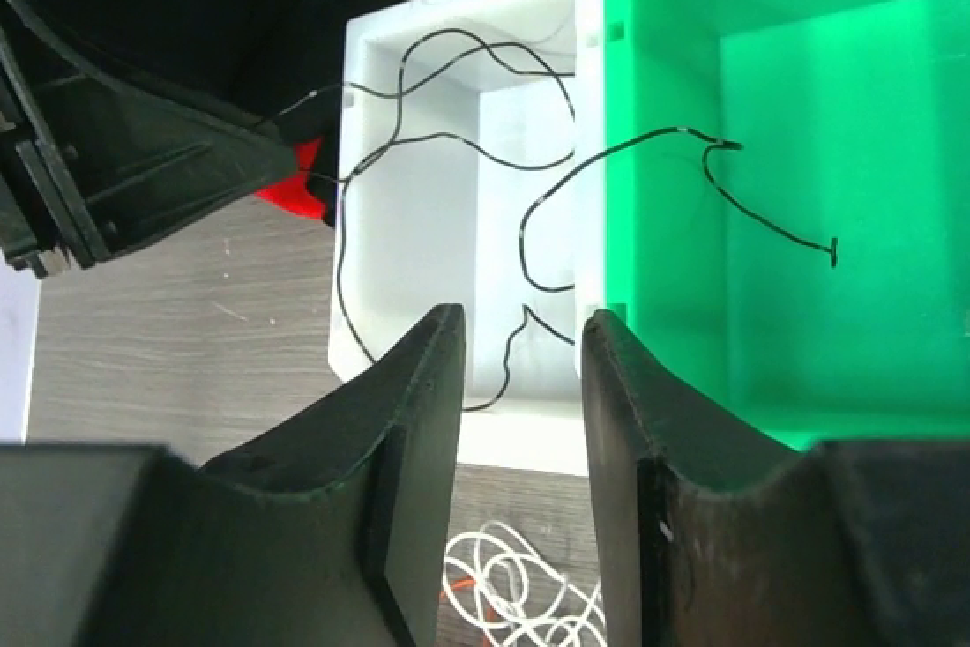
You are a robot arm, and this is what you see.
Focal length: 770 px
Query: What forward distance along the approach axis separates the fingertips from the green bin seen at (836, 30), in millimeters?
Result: 152 mm
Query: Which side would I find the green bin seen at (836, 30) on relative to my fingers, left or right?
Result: right
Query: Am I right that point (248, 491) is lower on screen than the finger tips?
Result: yes
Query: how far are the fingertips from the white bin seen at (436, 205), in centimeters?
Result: 19.5 cm
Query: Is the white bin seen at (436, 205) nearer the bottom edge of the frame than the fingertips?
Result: no
